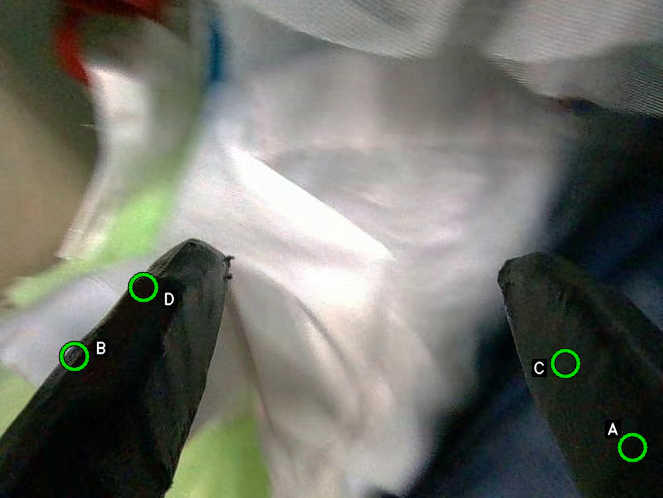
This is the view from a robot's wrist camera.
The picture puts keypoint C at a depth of 7.8 centimeters.
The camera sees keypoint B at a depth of 6.1 centimeters.
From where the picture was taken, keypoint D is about 7.2 centimeters away.
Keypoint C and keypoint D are 7.8 centimeters apart.
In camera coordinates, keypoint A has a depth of 6.3 centimeters.
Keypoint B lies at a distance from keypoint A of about 8.4 centimeters.
